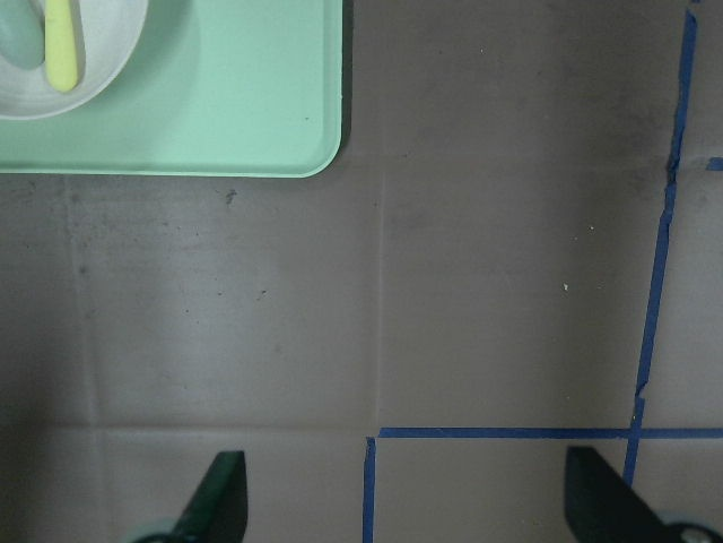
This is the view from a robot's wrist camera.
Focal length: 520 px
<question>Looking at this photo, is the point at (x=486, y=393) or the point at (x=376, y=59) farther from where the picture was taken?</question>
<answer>The point at (x=486, y=393).</answer>
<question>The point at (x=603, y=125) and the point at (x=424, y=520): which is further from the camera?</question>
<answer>The point at (x=424, y=520).</answer>
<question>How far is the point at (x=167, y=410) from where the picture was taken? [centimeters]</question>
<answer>45.8 cm.</answer>
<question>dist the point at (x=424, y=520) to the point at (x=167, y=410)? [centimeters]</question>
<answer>25.5 cm.</answer>
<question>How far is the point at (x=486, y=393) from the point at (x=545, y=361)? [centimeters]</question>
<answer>5.7 cm.</answer>
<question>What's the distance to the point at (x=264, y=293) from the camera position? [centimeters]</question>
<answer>43.5 cm.</answer>
